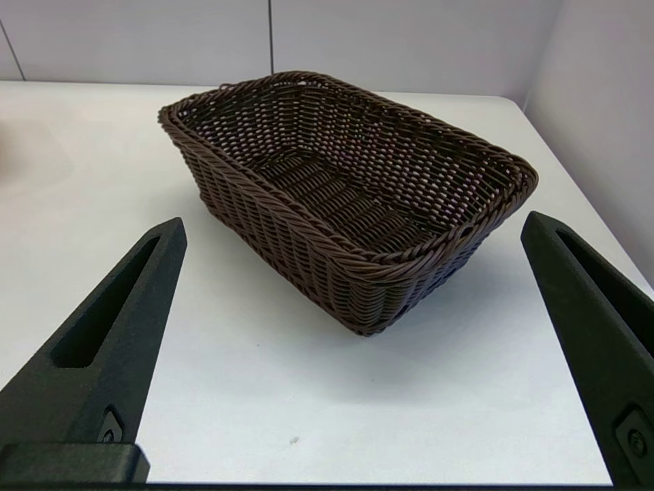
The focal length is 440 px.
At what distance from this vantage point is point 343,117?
0.520 m

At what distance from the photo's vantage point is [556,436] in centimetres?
30.6

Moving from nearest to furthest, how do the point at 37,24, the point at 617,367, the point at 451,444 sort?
the point at 617,367, the point at 451,444, the point at 37,24

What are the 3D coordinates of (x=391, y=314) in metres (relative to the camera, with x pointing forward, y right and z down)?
(0.342, 0.049, 0.053)

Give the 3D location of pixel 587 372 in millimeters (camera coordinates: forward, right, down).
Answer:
(94, 55, 27)

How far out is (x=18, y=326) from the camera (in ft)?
1.164

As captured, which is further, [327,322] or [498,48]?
[498,48]

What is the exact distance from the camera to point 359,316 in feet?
1.134

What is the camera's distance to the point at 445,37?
2.342 ft

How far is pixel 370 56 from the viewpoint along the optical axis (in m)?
0.734

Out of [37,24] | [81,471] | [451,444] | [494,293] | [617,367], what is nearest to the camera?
[81,471]

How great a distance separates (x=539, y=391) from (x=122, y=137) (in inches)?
23.61

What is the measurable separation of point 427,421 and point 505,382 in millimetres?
74

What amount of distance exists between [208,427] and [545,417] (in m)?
0.238

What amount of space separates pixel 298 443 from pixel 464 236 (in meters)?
0.184

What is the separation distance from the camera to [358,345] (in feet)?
1.180

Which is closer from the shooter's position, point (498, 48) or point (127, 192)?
point (127, 192)

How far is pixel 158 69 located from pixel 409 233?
558 mm

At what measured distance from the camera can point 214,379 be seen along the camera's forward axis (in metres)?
0.328

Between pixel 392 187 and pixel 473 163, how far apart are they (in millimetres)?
99

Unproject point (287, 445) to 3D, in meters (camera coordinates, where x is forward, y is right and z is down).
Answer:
(0.292, -0.027, 0.134)

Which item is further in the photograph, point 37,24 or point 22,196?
point 37,24

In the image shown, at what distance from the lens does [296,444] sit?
293 mm
